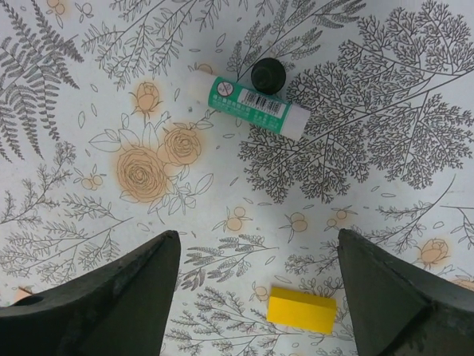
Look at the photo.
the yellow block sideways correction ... 1.2 inches to the right.
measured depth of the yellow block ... 10.1 inches.
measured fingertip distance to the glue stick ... 3.4 inches.
